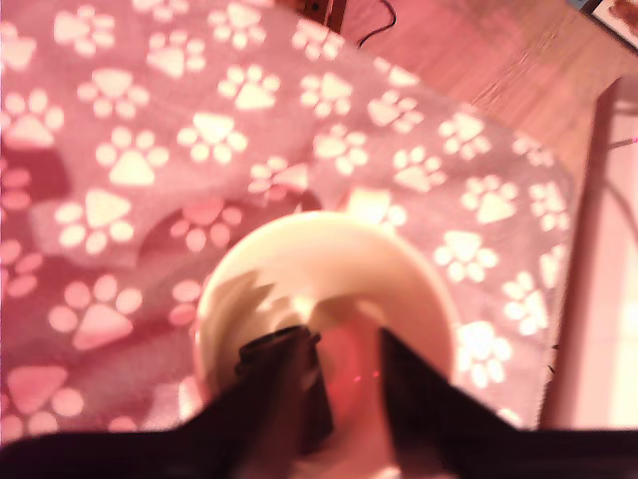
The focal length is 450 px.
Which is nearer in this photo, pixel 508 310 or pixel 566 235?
pixel 508 310

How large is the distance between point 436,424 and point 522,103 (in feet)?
4.593

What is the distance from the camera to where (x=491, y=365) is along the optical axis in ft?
0.743

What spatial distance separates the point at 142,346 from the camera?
0.192 metres

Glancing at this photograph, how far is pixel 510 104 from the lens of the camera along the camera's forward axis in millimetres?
1278

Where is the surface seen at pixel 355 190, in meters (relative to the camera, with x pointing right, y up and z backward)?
(0.018, 0.029, -0.242)

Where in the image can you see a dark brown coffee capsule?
(277, 347)

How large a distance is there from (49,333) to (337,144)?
0.544ft

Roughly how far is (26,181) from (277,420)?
18.4cm

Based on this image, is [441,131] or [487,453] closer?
[487,453]

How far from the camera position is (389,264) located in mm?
159

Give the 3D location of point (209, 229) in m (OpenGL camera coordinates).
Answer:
(-0.052, 0.007, -0.210)

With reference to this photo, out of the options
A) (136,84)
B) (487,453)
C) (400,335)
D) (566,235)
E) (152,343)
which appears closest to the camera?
(487,453)

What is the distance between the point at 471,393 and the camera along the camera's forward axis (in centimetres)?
21.8

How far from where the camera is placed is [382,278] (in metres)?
0.167

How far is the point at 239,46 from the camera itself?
264 mm

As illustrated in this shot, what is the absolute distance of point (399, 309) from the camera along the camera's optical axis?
0.167 meters

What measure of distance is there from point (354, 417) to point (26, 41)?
24.6cm
